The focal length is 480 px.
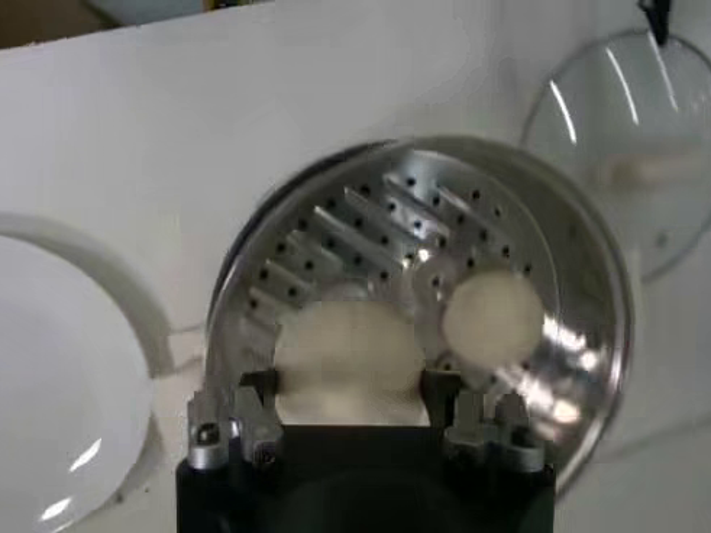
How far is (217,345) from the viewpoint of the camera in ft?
1.04

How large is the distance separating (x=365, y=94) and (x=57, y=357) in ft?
1.31

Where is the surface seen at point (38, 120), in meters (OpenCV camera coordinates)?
(-0.286, -0.131, 0.407)

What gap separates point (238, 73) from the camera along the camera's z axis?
1.455 feet

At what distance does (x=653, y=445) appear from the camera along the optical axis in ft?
2.14

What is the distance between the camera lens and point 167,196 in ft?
1.46

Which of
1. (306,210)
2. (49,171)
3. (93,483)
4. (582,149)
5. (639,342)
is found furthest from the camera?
(639,342)

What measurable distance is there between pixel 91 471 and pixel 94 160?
31.3cm

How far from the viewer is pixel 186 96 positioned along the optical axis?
43.5cm

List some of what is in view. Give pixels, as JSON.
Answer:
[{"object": "baozi", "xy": [351, 355]}]

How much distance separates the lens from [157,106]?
430mm

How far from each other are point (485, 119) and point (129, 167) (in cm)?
36.4

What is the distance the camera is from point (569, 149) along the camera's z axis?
0.55 m

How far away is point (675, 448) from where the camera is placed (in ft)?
2.10

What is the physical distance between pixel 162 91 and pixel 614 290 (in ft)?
1.34

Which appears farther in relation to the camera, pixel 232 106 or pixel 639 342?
pixel 639 342

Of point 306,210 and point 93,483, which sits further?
point 93,483

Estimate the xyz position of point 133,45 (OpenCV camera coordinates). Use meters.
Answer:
(-0.201, -0.200, 0.416)
